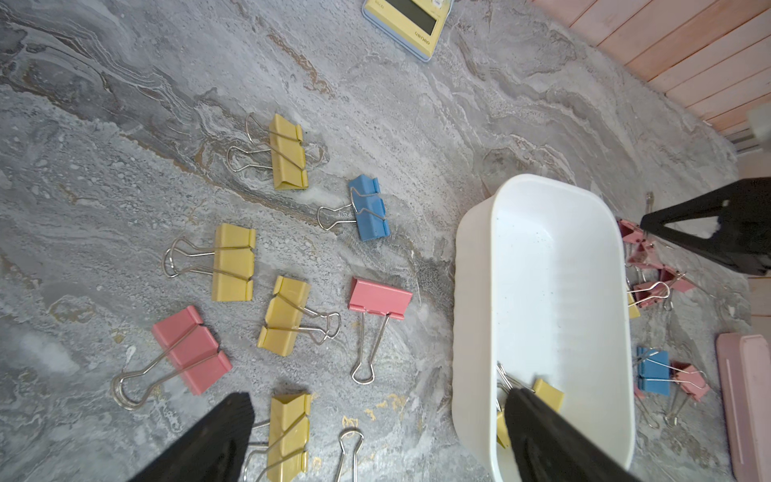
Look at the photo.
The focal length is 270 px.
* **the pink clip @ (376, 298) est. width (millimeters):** 24
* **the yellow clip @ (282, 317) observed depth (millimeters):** 196
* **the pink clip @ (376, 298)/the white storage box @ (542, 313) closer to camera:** pink clip
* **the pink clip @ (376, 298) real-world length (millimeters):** 50
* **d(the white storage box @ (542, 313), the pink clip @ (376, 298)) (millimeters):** 197
